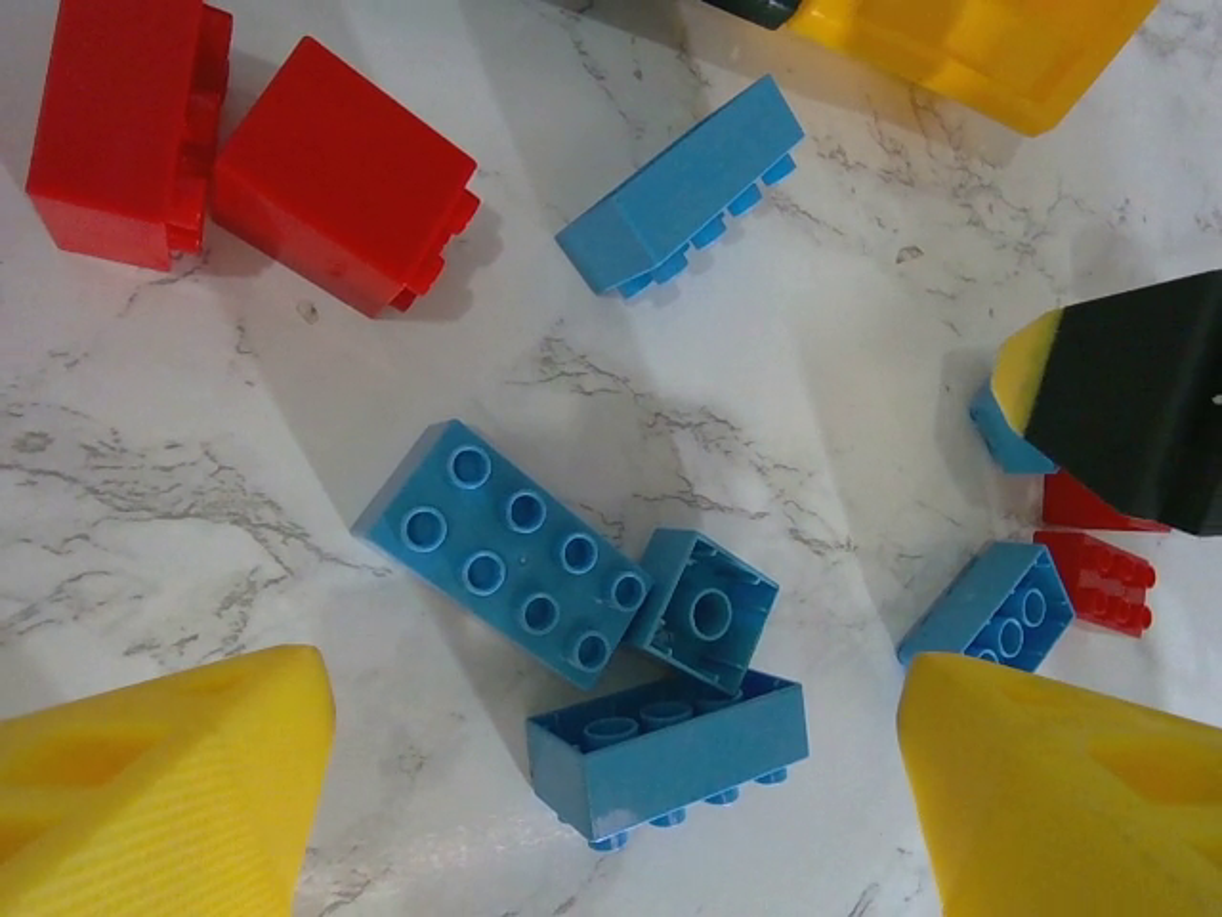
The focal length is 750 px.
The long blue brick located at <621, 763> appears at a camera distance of 16cm.
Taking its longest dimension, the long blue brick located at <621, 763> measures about 7cm.
